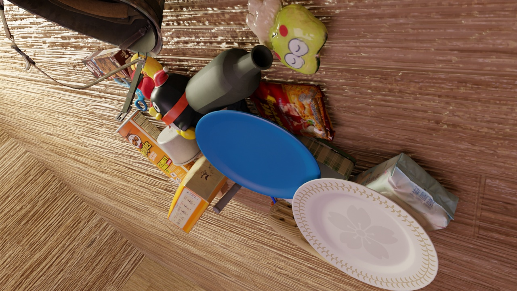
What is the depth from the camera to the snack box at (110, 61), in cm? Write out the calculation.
Edge pixels: (82, 62), (130, 55)
Actual span across the line of sight ≈ 10.1 cm
Span in pixels = √((130 - 82)² + (62 - 55)²) = 49 px
Focal length ≈ 370 px
Distance = focal length × actual span / span in pixels = 370 × 10.1 / 49 = 76.3 cm
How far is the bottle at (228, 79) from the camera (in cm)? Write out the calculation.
Edge pixels: (186, 99), (272, 55)
Actual span across the line of sight ≈ 14.2 cm
Span in pixels = √((272 - 186)² + (99 - 55)²) = 97 px
Distance = focal length × actual span / span in pixels = 370 × 14.2 / 97 = 54.2 cm
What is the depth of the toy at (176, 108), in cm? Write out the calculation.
Edge pixels: (183, 75), (183, 137)
Actual span across the line of sight ≈ 11.1 cm
Span in pixels = 137 - 75 = 62 px
Distance = focal length × actual span / span in pixels = 370 × 11.1 / 62 = 66.2 cm
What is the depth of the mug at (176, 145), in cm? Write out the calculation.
Edge pixels: (165, 127), (193, 160)
Actual span across the line of sight ≈ 9.6 cm
Span in pixels = √((193 - 165)² + (160 - 127)²) = 43 px
Distance = focal length × actual span / span in pixels = 370 × 9.6 / 43 = 82.6 cm
